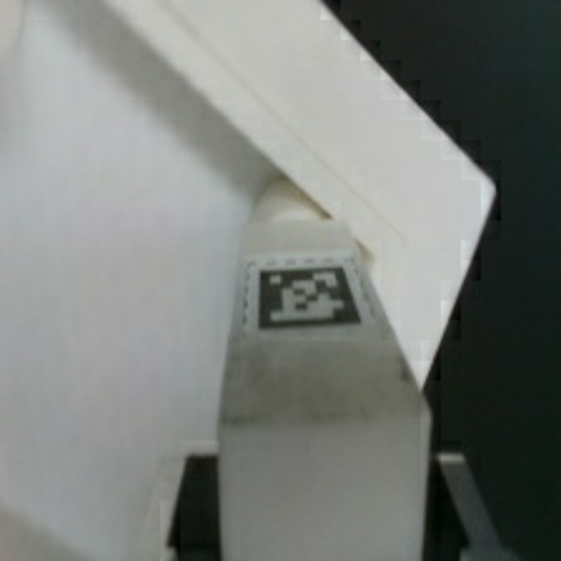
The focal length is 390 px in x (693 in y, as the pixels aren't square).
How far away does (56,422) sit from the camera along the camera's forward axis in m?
0.161

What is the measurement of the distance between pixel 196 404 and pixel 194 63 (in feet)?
0.265

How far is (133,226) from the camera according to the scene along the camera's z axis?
0.485 feet

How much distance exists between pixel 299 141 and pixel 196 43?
3.4cm

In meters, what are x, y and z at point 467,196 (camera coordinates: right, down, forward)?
(0.058, -0.014, 0.125)

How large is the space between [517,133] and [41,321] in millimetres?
185

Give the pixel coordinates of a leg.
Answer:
(311,414)

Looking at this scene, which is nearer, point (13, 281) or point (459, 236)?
point (459, 236)

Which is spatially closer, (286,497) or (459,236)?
(286,497)

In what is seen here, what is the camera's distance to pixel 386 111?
0.392 feet

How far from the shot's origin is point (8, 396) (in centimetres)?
15.8

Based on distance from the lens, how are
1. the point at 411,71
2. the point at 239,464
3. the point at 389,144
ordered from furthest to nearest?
the point at 411,71
the point at 389,144
the point at 239,464

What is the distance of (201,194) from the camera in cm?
14.7

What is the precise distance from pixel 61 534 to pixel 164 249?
0.286 ft

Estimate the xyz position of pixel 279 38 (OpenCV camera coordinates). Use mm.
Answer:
(-2, -39, 115)

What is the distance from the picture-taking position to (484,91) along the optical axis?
14.5 cm

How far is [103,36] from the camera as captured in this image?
5.31 inches

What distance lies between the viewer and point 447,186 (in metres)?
0.125
